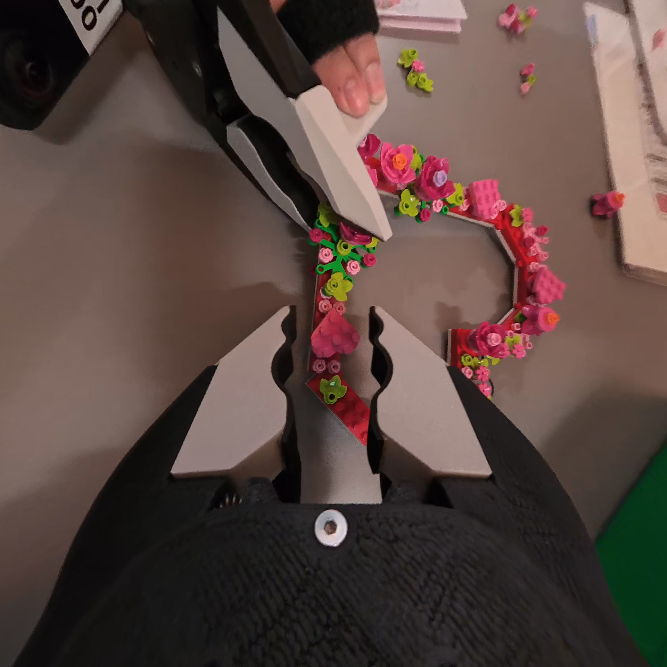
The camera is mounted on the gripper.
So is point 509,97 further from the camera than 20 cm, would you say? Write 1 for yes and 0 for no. 1
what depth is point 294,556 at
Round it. 5 cm or so.
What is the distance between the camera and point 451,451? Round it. Close to 7 cm.
